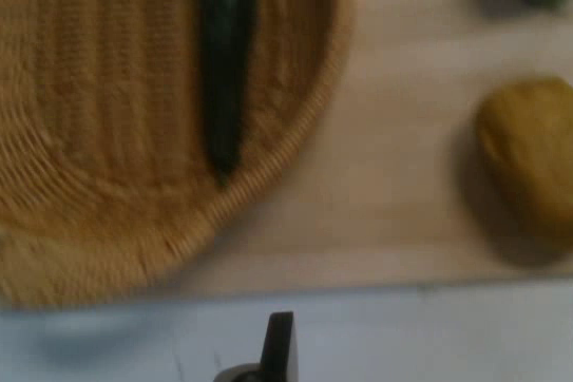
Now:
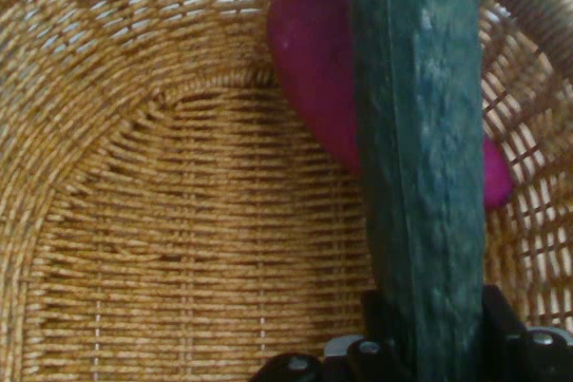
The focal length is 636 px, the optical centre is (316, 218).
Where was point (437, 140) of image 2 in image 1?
out of view
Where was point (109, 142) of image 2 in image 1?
out of view
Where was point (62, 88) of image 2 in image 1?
out of view
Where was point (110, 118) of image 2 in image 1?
out of view
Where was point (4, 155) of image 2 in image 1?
out of view
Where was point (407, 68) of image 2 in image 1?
out of view
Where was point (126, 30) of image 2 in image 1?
out of view
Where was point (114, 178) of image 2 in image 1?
out of view
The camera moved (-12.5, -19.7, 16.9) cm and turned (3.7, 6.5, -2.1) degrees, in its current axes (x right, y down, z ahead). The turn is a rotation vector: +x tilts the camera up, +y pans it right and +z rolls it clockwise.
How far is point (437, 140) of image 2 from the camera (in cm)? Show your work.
Same point in image 1: out of view, so can't triangulate
Depth by eye ≈ 15.0 cm
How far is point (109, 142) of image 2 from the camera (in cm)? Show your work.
Same point in image 1: out of view, so can't triangulate
Depth by eye ≈ 25.9 cm
